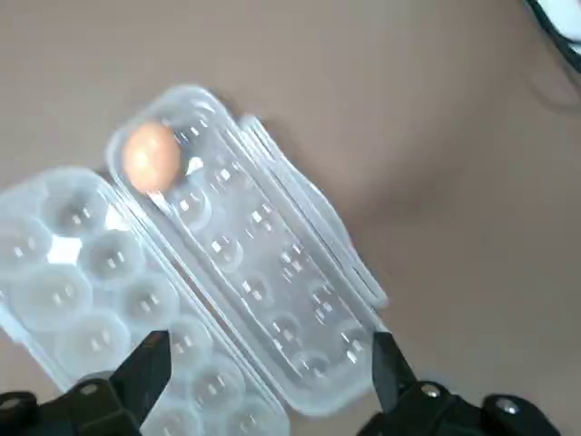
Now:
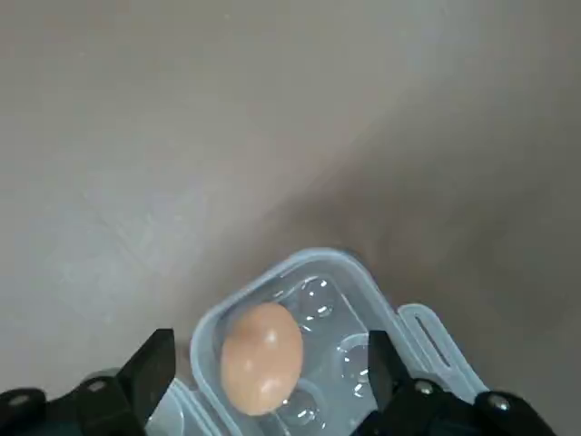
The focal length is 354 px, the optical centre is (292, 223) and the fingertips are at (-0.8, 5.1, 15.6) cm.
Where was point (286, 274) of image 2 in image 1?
[167, 107]
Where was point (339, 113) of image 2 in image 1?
out of view
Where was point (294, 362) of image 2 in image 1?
[171, 160]
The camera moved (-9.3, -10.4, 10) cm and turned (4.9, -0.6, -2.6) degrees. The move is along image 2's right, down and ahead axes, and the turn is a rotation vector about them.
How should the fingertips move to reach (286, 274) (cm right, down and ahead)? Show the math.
Match in image 1: (167, 107)
Lens distortion: small
With the camera's turn undone = (167, 107) rotated by (-4.9, 0.6, 2.6) degrees = (179, 135)
Disparity in y = 135 - 274 = -139 px
Pixels from centre = 135 - 223 = -88 px
Depth = (focal length * move down - pixels from centre * move ahead) / disparity = (354 * (-10.4) - (-88) * 10) / (-139) = (-3681.6 - (-880)) / (-139) = -2801.6 / (-139) = 20.2 cm
Right of the camera = (x - centre x) * depth / focal length = (286 - 292) * 20.2 / 354 = -0.3 cm
Down from the camera = (y - centre y) * depth / focal length = (274 - 223) * 20.2 / 354 = 2.9 cm
Offset = (right, down, depth) - fingertips = (-0.3, 2.9, 20.2) - (-0.8, 5.1, 15.6) = (0.5, -2.2, 4.6) cm
Between the fingers? no
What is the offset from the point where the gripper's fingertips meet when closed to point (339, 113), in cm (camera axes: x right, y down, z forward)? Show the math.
Match in image 1: out of view, so can't triangulate
Estimated depth ~ 20.7 cm
Right of the camera = (x - centre x) * depth / focal length = (339 - 292) * 20.7 / 354 = 2.7 cm
Down from the camera = (y - centre y) * depth / focal length = (113 - 223) * 20.7 / 354 = -6.4 cm
Offset = (right, down, depth) - fingertips = (2.7, -6.4, 20.7) - (-0.8, 5.1, 15.6) = (3.5, -11.5, 5.1) cm
Between the fingers? no
